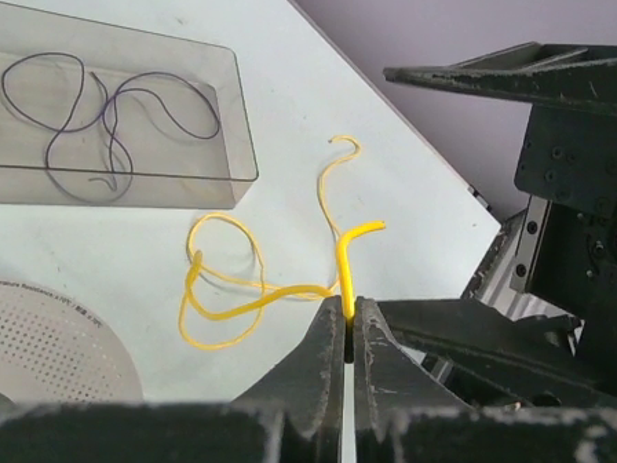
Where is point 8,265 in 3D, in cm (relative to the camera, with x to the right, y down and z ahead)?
(-23.4, 2.7, 44.1)

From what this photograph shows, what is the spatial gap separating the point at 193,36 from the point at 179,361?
1.231 ft

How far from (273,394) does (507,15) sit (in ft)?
2.237

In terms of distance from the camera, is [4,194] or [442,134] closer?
[4,194]

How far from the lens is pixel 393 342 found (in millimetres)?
108

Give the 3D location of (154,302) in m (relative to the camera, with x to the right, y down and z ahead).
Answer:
(-0.133, 0.062, 0.480)

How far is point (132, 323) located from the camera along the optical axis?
46.4cm

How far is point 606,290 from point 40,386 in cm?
33.6

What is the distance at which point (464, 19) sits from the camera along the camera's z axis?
680mm

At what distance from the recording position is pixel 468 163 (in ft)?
2.605

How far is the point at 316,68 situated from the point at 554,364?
23.41 inches

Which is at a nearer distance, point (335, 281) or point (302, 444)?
point (302, 444)

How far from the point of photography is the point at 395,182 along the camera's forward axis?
0.686 metres

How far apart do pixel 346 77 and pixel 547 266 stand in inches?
21.81

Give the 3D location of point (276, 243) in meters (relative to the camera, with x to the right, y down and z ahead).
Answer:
(-0.032, 0.013, 0.564)

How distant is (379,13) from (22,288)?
1.899ft

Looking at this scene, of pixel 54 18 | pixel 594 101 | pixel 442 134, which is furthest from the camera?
pixel 442 134

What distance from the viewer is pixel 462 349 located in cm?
18.7

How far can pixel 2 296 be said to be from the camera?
1.211 feet

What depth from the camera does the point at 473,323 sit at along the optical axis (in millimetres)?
205

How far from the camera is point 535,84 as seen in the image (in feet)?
0.536

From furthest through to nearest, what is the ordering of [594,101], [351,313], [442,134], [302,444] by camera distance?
[442,134] > [594,101] > [351,313] > [302,444]

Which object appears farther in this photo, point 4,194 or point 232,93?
point 232,93
